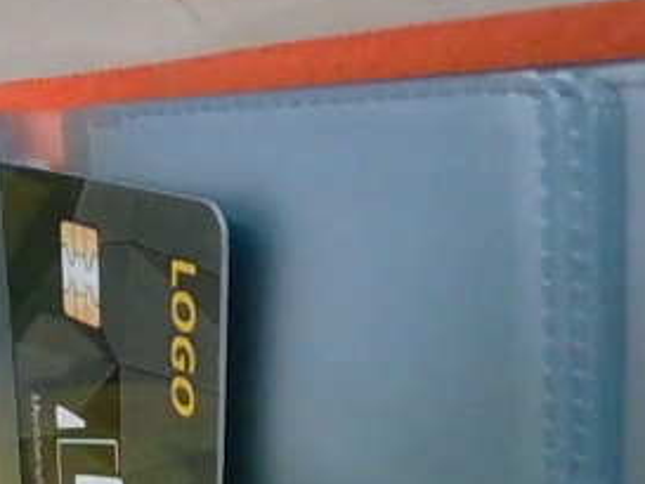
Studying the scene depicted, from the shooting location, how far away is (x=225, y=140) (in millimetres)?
89

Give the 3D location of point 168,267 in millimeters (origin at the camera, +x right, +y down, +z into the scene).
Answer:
(-15, 3, 91)

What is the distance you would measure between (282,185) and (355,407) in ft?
0.069

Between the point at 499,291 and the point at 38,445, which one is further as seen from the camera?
the point at 38,445

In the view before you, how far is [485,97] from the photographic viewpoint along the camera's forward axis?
0.236 ft

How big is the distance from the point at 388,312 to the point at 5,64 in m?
0.075

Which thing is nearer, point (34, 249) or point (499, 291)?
point (499, 291)

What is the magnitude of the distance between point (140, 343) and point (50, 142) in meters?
0.029

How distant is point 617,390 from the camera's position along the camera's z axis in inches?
2.75

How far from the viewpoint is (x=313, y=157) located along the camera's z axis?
8.3cm

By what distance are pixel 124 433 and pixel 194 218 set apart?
1.10 inches

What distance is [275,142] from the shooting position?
3.36 inches

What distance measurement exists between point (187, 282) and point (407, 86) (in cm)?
2.9

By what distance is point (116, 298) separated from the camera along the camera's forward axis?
98 millimetres

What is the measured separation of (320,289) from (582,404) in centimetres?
2.5

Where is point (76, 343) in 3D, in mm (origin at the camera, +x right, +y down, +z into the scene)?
(-29, 12, 105)

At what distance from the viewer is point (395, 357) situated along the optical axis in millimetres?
80

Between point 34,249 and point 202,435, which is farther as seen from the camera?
point 34,249

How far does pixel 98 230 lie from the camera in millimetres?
100

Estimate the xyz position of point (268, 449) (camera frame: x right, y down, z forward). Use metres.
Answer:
(-0.005, 0.020, 0.090)

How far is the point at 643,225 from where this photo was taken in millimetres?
68
